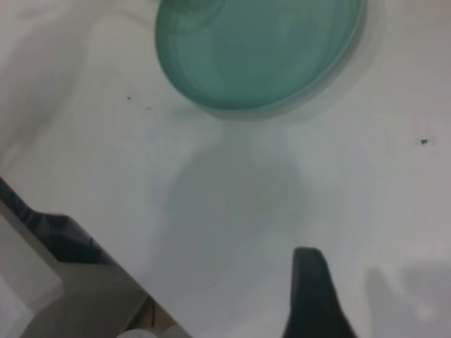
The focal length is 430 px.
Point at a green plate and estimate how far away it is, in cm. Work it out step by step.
Location: (232, 54)
Endpoints: (158, 55), (342, 55)
Apparent size = 342 - 158 = 184 px
Actual size ~ 17.3 cm
Distance = focal length * actual size / apparent size = 430 * 17.3 / 184 = 40.4 cm
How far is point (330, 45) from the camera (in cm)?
37.6
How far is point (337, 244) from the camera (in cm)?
34.0
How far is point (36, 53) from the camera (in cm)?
52.6
